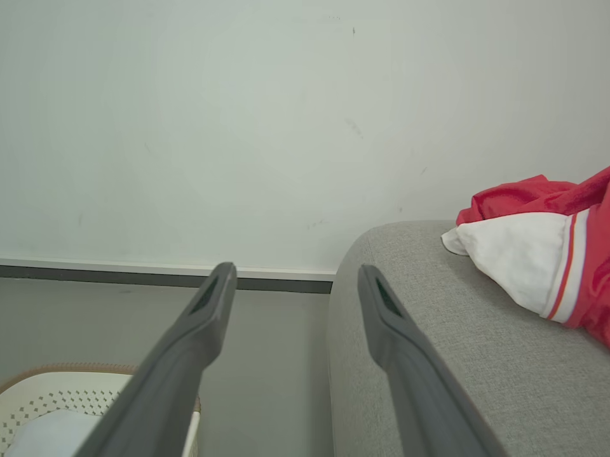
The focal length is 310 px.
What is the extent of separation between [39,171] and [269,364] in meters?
0.674

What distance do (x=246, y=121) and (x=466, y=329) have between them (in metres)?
0.546

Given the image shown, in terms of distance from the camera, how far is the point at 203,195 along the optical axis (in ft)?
2.339

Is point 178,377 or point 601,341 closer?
point 178,377

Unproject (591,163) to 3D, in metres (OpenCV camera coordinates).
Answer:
(0.619, -0.142, 0.665)

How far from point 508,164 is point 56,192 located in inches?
40.07

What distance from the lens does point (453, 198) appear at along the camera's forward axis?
70.9 cm

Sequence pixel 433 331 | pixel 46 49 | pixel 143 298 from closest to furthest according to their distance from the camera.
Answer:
pixel 433 331, pixel 46 49, pixel 143 298

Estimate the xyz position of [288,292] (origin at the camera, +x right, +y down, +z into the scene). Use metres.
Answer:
(-0.048, 0.173, 0.833)

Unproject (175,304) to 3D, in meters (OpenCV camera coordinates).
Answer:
(-0.331, 0.193, 0.772)

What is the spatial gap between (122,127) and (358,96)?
1.577ft

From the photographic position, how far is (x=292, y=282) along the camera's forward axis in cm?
81.8

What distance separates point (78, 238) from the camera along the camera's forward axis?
77.0 centimetres

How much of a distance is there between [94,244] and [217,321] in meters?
0.861

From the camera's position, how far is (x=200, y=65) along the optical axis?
0.594 metres

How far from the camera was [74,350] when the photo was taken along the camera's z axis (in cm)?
63.0

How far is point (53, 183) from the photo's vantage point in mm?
702

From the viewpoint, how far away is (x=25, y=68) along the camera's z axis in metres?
0.593

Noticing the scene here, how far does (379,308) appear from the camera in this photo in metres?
0.086

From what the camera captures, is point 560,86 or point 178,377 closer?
point 178,377

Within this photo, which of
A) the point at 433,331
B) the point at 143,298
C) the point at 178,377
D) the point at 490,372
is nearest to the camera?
the point at 178,377

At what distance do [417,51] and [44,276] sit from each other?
1.050 meters

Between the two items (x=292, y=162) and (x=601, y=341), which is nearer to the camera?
(x=601, y=341)
